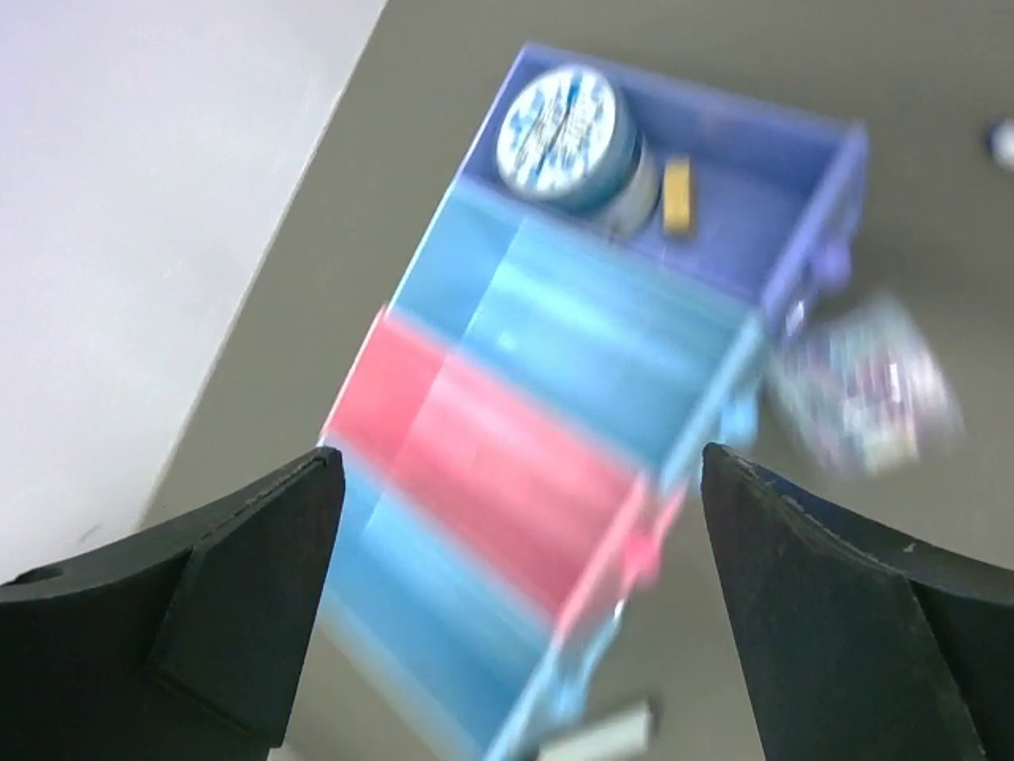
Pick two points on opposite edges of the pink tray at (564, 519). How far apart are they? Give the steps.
Actual size ~ 17.9 cm
Edges: (352, 372), (638, 579)
Apparent size = sqrt((638 - 352)**2 + (579 - 372)**2) = 353 px
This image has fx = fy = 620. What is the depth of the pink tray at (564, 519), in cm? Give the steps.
Depth = focal length * actual size / apparent size = 620 * 17.9 / 353 = 31.4 cm
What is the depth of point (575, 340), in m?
0.34
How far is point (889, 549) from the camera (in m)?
0.08
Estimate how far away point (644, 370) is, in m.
0.32
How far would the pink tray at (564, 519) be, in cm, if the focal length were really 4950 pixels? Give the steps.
Depth = focal length * actual size / apparent size = 4950 * 17.9 / 353 = 251.0 cm
